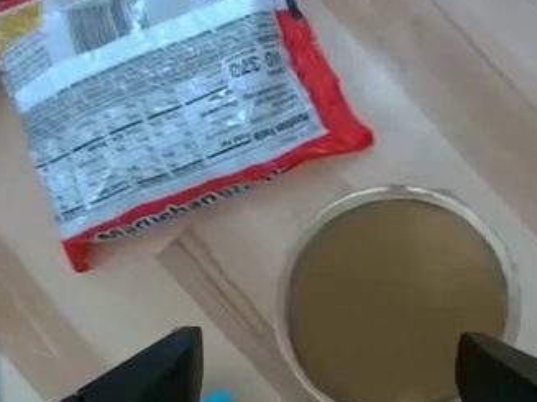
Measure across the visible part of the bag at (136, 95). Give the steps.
Physical span ≈ 12.4 cm
Edges: (28, 143), (307, 21)
Span in pixels = √((307 − 28)² + (143 − 21)²) = 305 px
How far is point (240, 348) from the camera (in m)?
0.24
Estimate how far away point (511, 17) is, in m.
0.22
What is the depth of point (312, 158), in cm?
21.6
